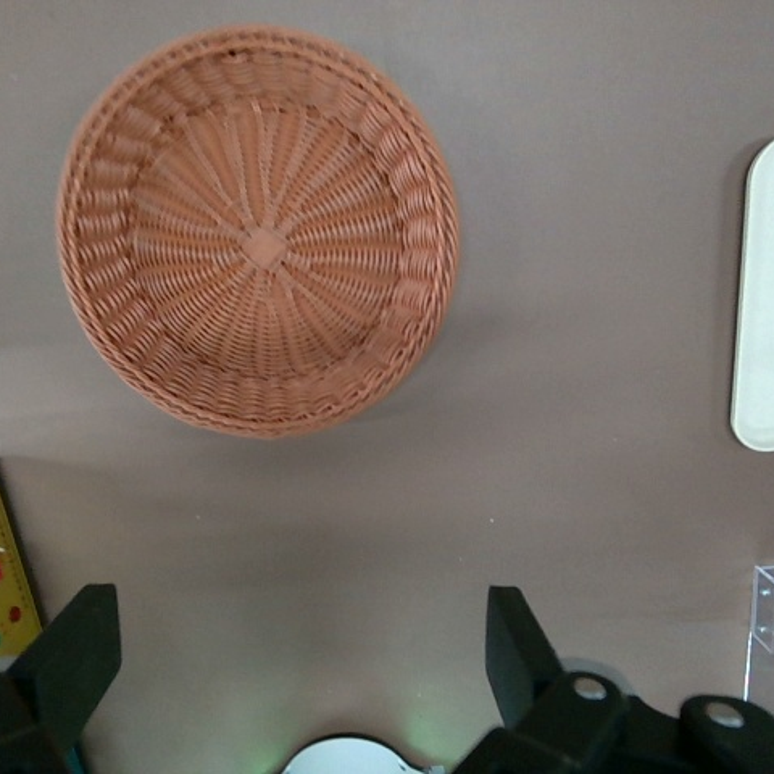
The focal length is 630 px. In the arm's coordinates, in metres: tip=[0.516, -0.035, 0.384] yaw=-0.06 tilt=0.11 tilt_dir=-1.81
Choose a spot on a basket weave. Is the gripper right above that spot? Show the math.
Basket weave: at (258, 213)
Where the gripper would land: (345, 337)
Error right in the picture ≈ -0.068 m
Error up in the picture ≈ 0.099 m
Picture right, in the arm's axes = (cos(yaw), sin(yaw)) = (cos(-0.06), sin(-0.06)) = (0.998, -0.060)
Picture up, in the arm's axes = (-sin(yaw), cos(yaw)) = (0.060, 0.998)
Move = error right · picture right + error up · picture up = -0.068 · (0.998, -0.060) + 0.099 · (0.060, 0.998) = (-0.062, 0.103) m
Target = tip + move = (0.516, -0.035) + (-0.062, 0.103) = (0.454, 0.068) m
Distance to move = √((-0.062)² + 0.103²) = 0.120 m
Lined up (within 0.02 m)? 0.120 ≥ 0.02, so no
